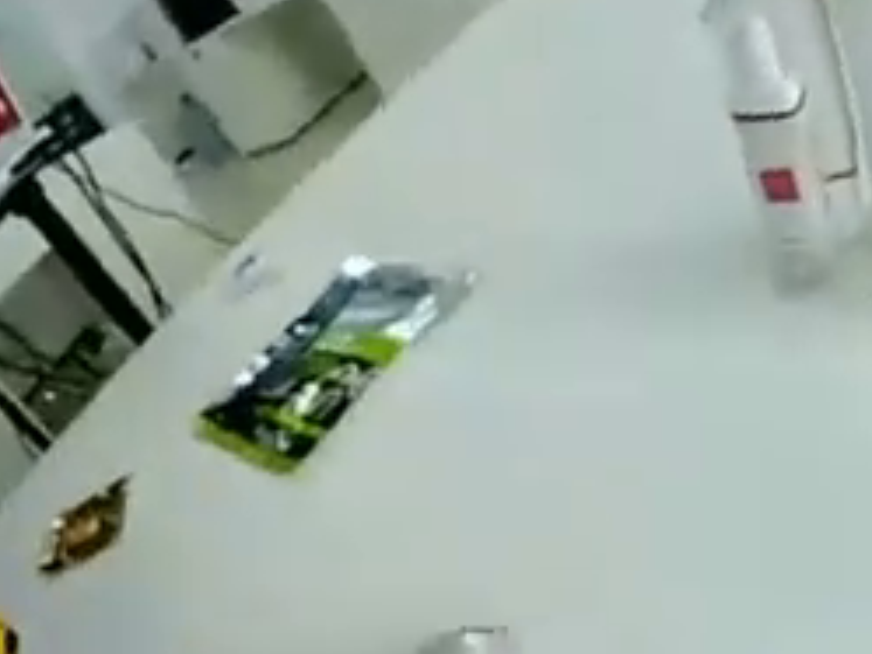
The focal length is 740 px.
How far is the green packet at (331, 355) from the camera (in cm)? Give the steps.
Real size ≈ 15.9 cm
Opposite edges: (235, 452), (420, 266)
Apparent size = √((420 - 235)² + (452 - 266)²) = 262 px
Distance from the camera = focal length · real size / apparent size = 740 · 15.9 / 262 = 44.9 cm
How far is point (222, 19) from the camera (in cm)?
339.4
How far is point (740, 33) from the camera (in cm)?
21.5
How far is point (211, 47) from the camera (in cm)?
346.1
